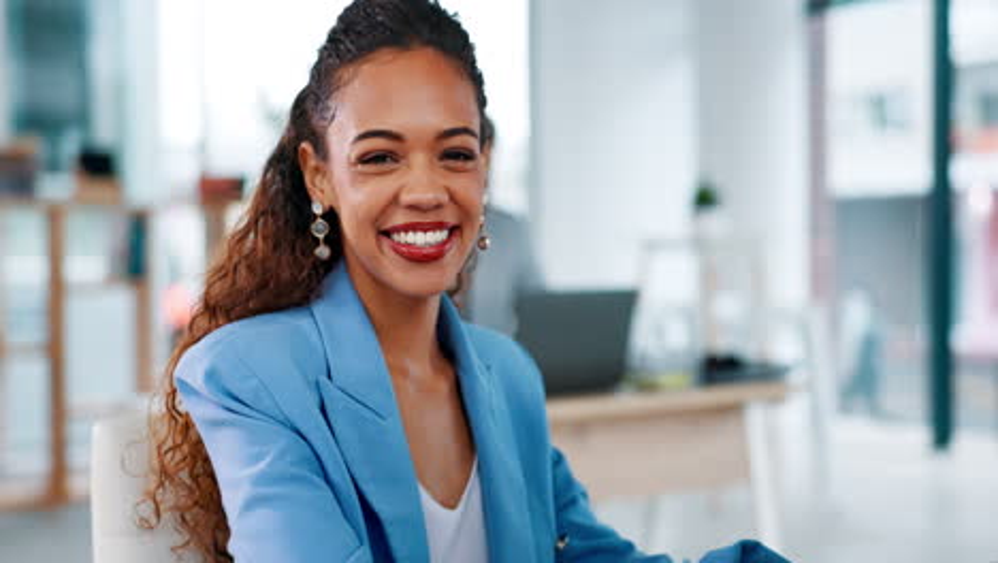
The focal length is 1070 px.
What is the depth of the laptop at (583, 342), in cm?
185.6
